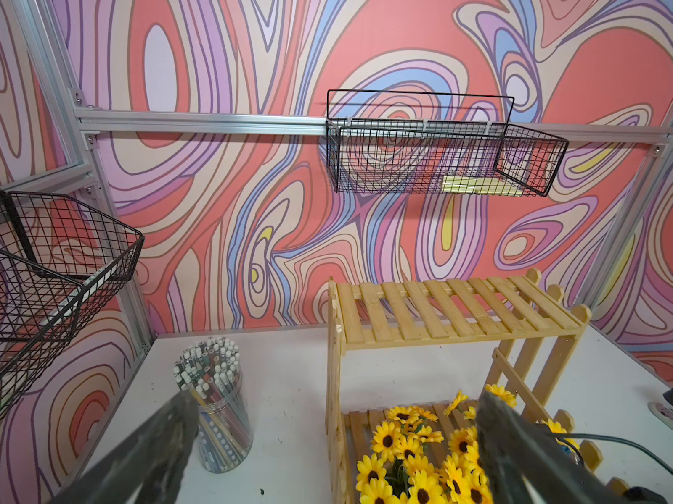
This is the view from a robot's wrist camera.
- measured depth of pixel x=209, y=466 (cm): 43.0
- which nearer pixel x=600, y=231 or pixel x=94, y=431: pixel x=94, y=431
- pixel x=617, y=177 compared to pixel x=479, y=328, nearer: pixel x=479, y=328
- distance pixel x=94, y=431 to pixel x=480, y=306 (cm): 70.3
